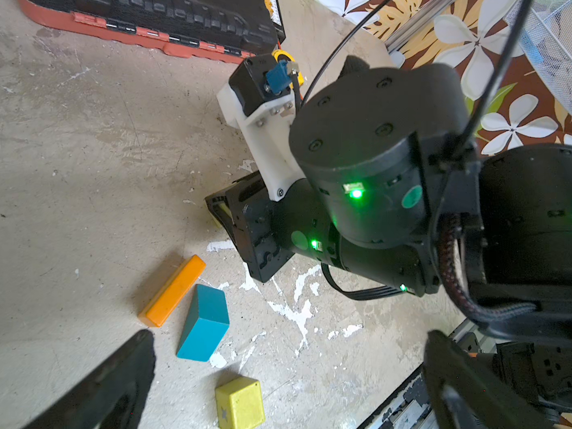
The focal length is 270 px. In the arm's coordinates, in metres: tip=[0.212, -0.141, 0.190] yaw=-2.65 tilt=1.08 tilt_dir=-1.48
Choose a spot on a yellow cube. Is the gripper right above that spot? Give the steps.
Yellow cube: pixel (238, 395)
Spot straight below the gripper: (152, 348)
Gap right in the picture: about 0.067 m
Gap up in the picture: about -0.034 m
Picture right, in the arm's axes = (cos(yaw), sin(yaw)) = (cos(-2.65), sin(-2.65)) = (-0.882, -0.472)
Picture up, in the arm's axes = (-sin(yaw), cos(yaw)) = (0.472, -0.882)
Move = gap right * picture right + gap up * picture up = 0.067 * (-0.882, -0.472) + (-0.034) * (0.472, -0.882) = (-0.075, -0.002) m
New position = tip + move = (0.212, -0.141) + (-0.075, -0.002) = (0.137, -0.143) m
Length of the move = sqrt((-0.075)^2 + (-0.002)^2) = 0.075 m
Lined up (within 0.02 m)? 0.075 >= 0.02, so no
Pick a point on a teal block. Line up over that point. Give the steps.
Teal block: pixel (206, 328)
Spot straight below the gripper: (152, 348)
Gap right in the picture: about 0.033 m
Gap up in the picture: about 0.014 m
Picture right, in the arm's axes = (cos(yaw), sin(yaw)) = (cos(-2.65), sin(-2.65)) = (-0.882, -0.472)
Picture up, in the arm's axes = (-sin(yaw), cos(yaw)) = (0.472, -0.882)
Move = gap right * picture right + gap up * picture up = 0.033 * (-0.882, -0.472) + 0.014 * (0.472, -0.882) = (-0.022, -0.028) m
New position = tip + move = (0.212, -0.141) + (-0.022, -0.028) = (0.190, -0.169) m
Length of the move = sqrt((-0.022)^2 + (-0.028)^2) = 0.036 m
Lined up already (within 0.02 m)? 0.036 >= 0.02, so no
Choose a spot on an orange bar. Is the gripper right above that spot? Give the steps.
Orange bar: pixel (165, 301)
Spot straight below the gripper: (152, 348)
Gap right in the picture: about -0.004 m
Gap up in the picture: about 0.031 m
Picture right, in the arm's axes = (cos(yaw), sin(yaw)) = (cos(-2.65), sin(-2.65)) = (-0.882, -0.472)
Picture up, in the arm's axes = (-sin(yaw), cos(yaw)) = (0.472, -0.882)
Move = gap right * picture right + gap up * picture up = -0.004 * (-0.882, -0.472) + 0.031 * (0.472, -0.882) = (0.018, -0.025) m
New position = tip + move = (0.212, -0.141) + (0.018, -0.025) = (0.230, -0.166) m
Length of the move = sqrt(0.018^2 + (-0.025)^2) = 0.031 m
Lined up (within 0.02 m)? 0.031 >= 0.02, so no
